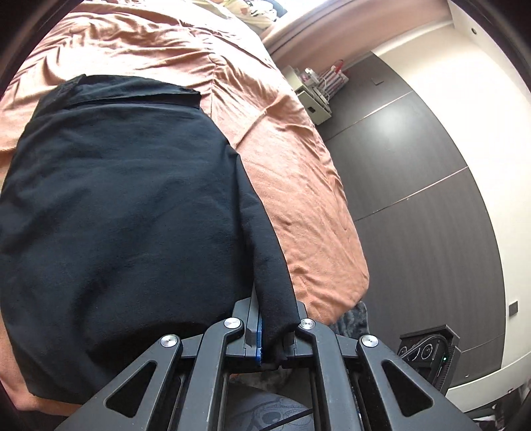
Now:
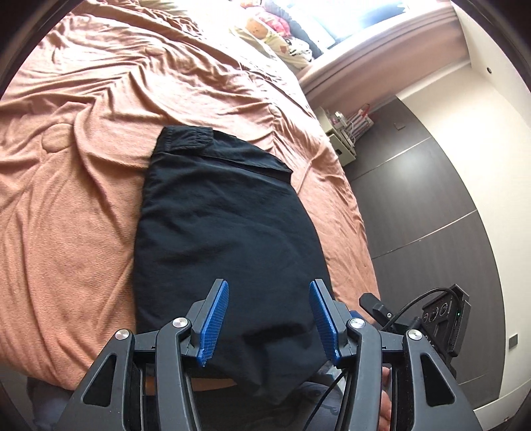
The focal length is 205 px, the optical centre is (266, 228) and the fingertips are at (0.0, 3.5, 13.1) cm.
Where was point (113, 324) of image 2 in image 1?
out of view
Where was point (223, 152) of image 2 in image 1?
[94, 93]
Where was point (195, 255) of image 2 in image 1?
[33, 229]
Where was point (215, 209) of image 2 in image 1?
[65, 160]
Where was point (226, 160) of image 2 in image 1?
[97, 100]
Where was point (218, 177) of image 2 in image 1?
[76, 120]
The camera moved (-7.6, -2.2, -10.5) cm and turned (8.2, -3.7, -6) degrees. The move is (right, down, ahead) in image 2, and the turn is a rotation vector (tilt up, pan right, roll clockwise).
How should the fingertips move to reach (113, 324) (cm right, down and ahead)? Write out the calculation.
In image 1: out of view, so can't triangulate
Depth by eye ≈ 12.1 cm
Right of the camera ≈ -12.7 cm
Down from the camera ≈ 8.1 cm
From the fingertips = (right, down, depth) - fingertips = (-12.7, 8.1, 12.1) - (0.0, 3.5, 13.1) = (-12.7, 4.6, -1.0) cm
Would closing now pinch that exact spot? no
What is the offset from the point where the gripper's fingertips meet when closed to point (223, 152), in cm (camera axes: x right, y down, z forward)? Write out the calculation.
In image 1: (94, 93)
Lens distortion: too large to triangulate
Depth by eye ≈ 23.8 cm
Right of the camera ≈ -5.3 cm
Down from the camera ≈ -9.5 cm
From the fingertips = (right, down, depth) - fingertips = (-5.3, -9.5, 23.8) - (0.0, 3.5, 13.1) = (-5.3, -13.0, 10.7) cm
Would closing now pinch that exact spot? no
